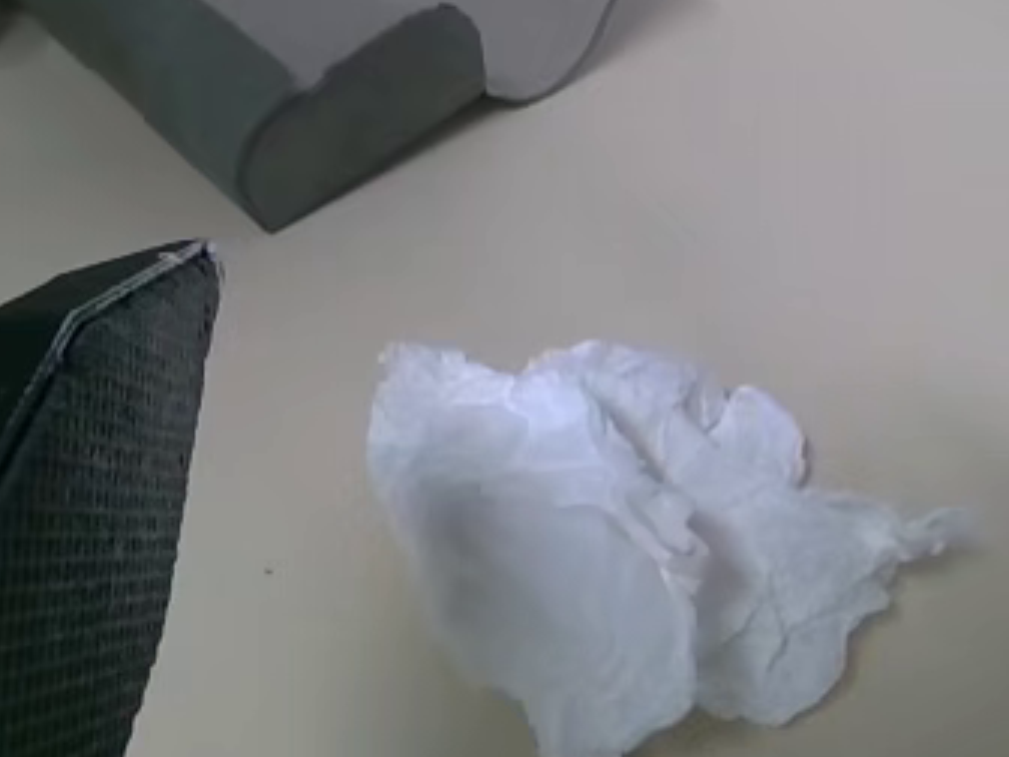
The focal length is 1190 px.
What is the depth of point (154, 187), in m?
0.235
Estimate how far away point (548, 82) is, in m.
0.268
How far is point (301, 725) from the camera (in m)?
0.154
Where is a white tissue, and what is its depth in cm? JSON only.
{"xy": [626, 557], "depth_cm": 14.5}
